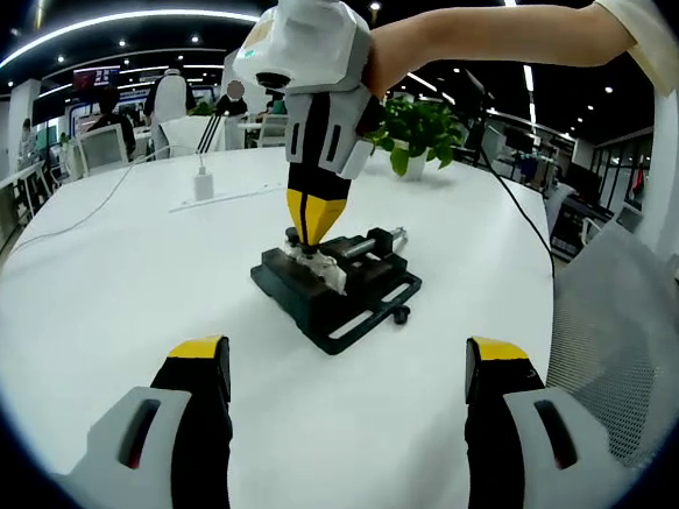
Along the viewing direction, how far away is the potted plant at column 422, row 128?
Approx. 0.653 m
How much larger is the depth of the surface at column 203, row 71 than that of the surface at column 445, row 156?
Approx. 3.497 m
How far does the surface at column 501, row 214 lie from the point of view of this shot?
Approx. 0.613 m
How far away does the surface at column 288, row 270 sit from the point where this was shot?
Approx. 0.210 m
